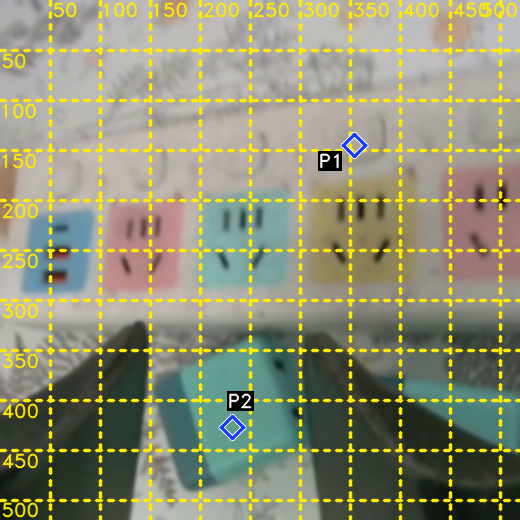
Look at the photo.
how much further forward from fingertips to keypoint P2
1 cm from the fingertips.

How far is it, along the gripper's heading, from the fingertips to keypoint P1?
8 cm more.

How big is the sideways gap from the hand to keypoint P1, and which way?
From here, 4 cm to the right.

